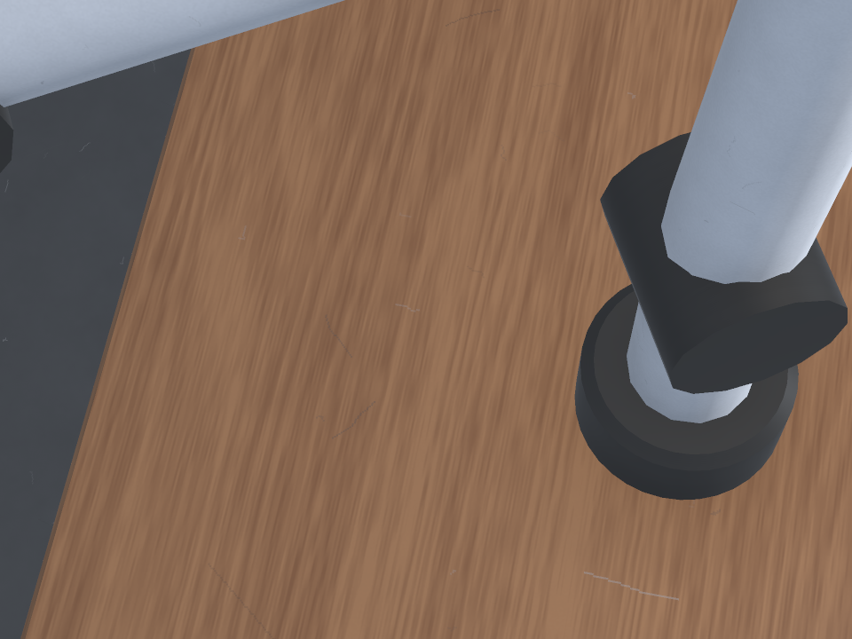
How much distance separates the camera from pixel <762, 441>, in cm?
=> about 62 centimetres
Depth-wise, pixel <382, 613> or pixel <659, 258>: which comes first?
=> pixel <659, 258>
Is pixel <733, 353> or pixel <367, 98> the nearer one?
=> pixel <733, 353>
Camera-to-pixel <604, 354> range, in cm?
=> about 63 centimetres
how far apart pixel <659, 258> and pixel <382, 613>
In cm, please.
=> about 16 centimetres
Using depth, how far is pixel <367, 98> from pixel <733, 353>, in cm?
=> about 22 centimetres
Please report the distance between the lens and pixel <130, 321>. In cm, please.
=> about 67 centimetres
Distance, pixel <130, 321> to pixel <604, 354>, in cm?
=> about 17 centimetres
